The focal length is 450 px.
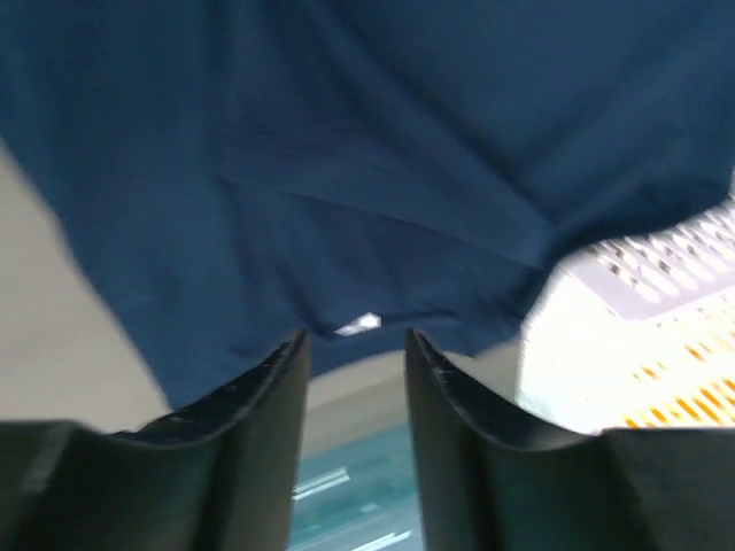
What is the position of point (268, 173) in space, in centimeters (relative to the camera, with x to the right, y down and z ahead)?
(-4.5, -4.8, 20.6)

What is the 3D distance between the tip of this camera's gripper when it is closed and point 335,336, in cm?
13.5

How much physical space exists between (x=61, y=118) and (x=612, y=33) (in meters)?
0.248

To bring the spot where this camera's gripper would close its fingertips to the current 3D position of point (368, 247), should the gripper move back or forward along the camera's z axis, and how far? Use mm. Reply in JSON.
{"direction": "forward", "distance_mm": 97}

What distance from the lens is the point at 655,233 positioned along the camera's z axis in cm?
27.8

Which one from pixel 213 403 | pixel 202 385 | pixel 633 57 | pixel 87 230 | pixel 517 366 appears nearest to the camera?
pixel 213 403

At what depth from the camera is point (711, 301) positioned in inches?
9.16

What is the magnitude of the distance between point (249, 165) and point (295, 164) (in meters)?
0.021

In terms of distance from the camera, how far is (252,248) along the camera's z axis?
0.746 ft

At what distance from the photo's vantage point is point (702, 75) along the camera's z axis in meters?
0.244

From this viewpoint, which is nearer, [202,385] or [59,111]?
[59,111]

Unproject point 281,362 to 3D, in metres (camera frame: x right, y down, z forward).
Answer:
(-0.021, 0.021, 0.112)

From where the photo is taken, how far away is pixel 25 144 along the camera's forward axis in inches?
6.78

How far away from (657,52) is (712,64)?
41 millimetres

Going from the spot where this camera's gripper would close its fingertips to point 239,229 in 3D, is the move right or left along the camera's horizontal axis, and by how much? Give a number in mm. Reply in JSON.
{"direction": "left", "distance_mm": 59}

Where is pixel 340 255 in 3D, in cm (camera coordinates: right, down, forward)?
(-1.5, -1.3, 24.4)

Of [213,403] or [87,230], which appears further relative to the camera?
[87,230]

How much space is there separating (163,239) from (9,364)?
0.106m

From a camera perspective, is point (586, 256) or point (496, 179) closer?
point (496, 179)

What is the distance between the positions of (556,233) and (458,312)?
0.256ft

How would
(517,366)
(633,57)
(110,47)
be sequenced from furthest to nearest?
1. (517,366)
2. (633,57)
3. (110,47)

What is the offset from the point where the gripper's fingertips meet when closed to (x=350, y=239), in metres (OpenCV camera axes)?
(-0.005, -0.041, 0.091)

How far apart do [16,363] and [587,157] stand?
0.325 metres

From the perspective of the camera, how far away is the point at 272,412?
89mm

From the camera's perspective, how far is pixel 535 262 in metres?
0.278

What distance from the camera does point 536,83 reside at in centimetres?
22.0

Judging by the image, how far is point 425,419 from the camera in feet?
0.337
